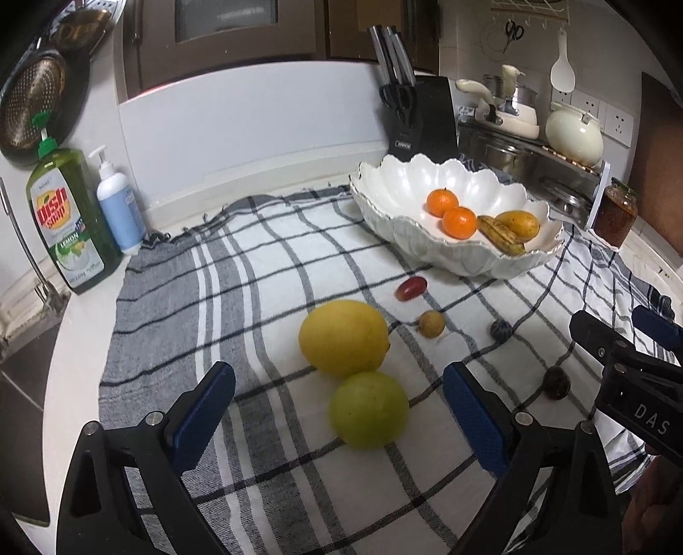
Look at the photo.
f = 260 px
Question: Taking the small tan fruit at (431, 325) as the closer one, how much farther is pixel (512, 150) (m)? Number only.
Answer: 0.242

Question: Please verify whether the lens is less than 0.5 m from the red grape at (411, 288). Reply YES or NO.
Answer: YES

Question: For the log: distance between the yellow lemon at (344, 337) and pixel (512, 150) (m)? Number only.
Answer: 0.600

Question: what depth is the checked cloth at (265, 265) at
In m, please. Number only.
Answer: 0.291

